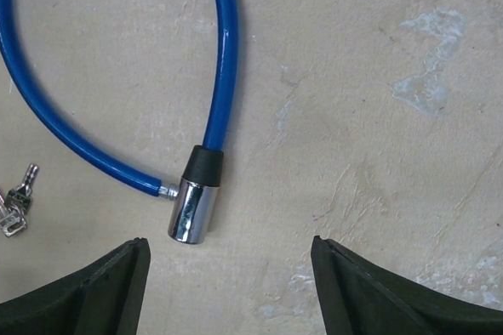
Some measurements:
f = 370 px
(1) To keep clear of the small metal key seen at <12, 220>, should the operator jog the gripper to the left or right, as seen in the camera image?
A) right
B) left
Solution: A
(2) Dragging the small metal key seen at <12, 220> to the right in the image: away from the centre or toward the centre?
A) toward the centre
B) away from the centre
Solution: A
